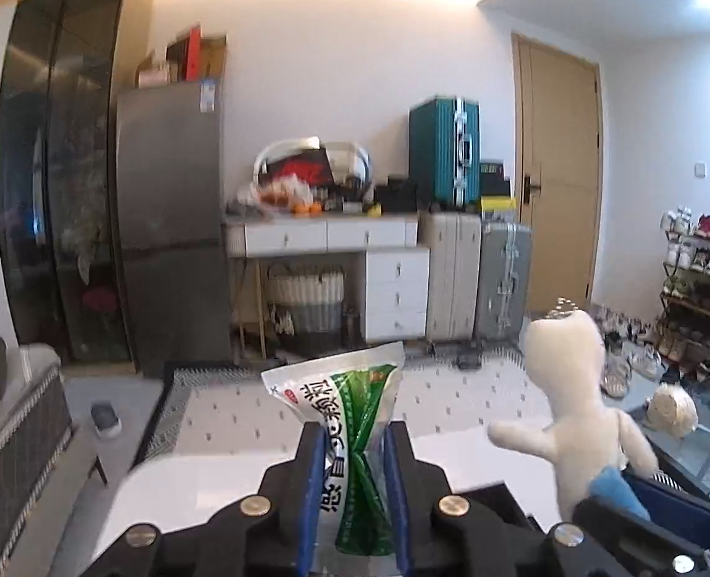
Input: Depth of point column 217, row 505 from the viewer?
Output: I'd estimate 31 cm.
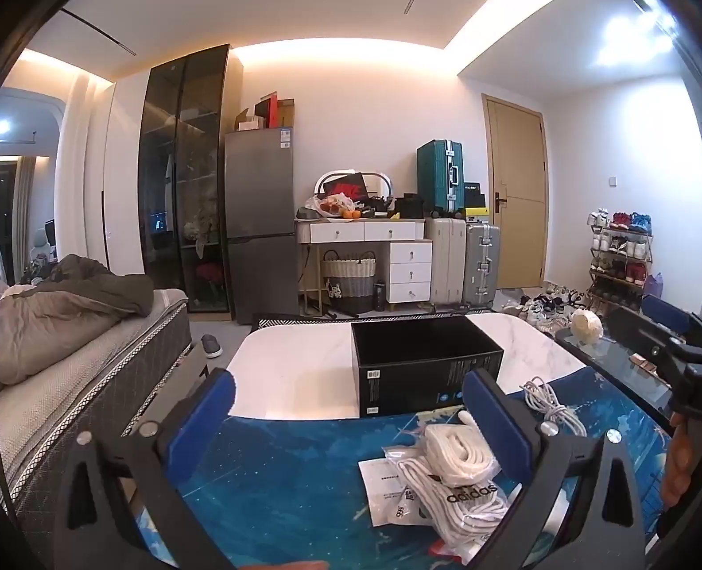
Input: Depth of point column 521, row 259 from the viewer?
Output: I'd estimate 265 cm.
